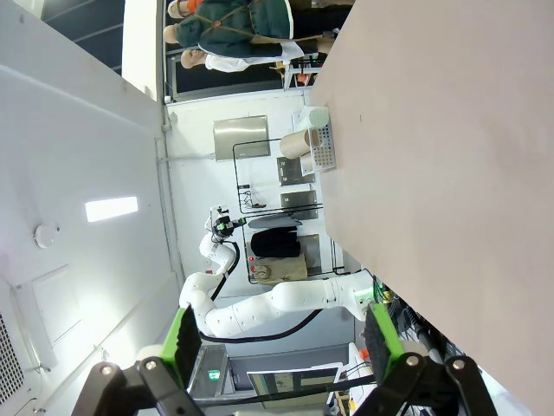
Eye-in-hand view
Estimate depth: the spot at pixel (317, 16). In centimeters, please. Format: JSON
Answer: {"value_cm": 175.2}
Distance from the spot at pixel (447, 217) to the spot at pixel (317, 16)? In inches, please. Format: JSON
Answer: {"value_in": 75.8}
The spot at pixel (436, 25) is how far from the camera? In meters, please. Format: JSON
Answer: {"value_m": 0.296}
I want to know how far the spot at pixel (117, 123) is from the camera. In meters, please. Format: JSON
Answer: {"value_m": 2.779}
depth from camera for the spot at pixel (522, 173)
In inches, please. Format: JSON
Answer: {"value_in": 8.7}
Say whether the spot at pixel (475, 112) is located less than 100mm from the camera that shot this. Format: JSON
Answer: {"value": false}
